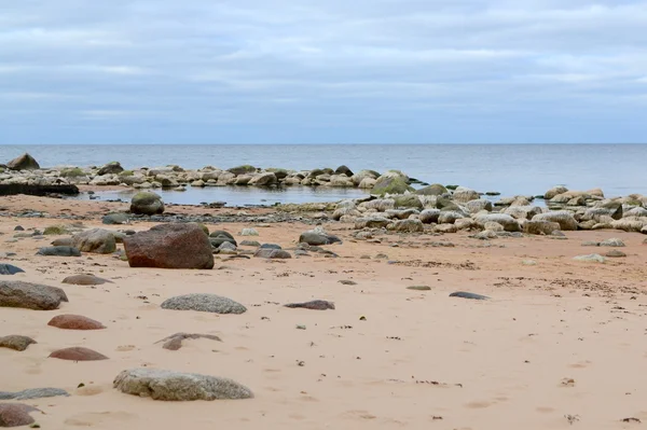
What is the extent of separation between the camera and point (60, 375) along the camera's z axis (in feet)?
17.5

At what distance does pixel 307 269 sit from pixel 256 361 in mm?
6000

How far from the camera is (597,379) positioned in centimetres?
591

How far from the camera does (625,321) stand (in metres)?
8.25

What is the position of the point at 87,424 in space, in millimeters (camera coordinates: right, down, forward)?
(-1245, 1105, 4344)

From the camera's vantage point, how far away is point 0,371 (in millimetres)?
5324

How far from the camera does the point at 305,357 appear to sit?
20.5ft

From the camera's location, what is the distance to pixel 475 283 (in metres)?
11.2

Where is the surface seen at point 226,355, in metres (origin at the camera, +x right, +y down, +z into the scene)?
(-0.72, 1.05, 6.15)

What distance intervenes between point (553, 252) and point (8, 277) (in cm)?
1138

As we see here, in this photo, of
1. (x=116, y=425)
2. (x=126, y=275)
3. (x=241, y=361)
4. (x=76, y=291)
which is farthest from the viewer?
(x=126, y=275)

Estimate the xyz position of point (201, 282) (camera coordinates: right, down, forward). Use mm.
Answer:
(-1458, 809, 9797)

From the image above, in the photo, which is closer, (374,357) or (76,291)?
(374,357)

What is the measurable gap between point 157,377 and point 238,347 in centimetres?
148

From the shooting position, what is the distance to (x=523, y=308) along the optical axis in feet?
29.1

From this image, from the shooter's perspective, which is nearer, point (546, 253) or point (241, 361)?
point (241, 361)

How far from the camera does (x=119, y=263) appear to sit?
11703mm

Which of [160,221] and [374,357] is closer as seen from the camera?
[374,357]

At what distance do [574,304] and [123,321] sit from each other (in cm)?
513

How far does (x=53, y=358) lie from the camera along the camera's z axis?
225 inches

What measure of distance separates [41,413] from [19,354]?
4.83ft

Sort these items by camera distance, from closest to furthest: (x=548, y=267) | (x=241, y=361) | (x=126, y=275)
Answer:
1. (x=241, y=361)
2. (x=126, y=275)
3. (x=548, y=267)

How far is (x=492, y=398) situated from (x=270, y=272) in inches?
251
